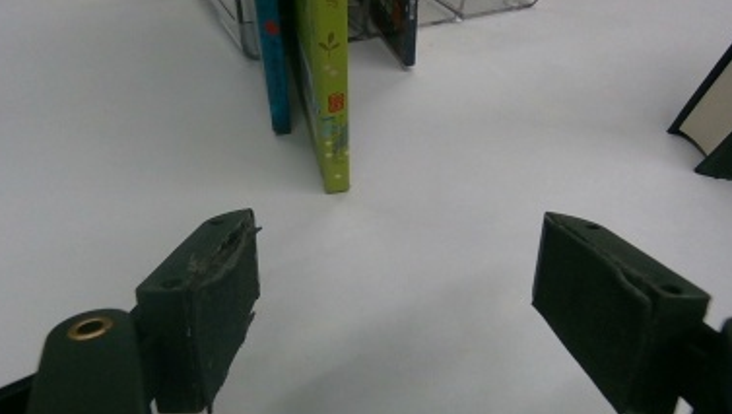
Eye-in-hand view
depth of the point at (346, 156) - 16 centimeters
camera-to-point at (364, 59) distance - 25 centimeters
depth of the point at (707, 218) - 19 centimeters
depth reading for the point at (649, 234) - 18 centimeters
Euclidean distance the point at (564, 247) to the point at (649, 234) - 12 centimeters
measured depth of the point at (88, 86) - 21 centimeters
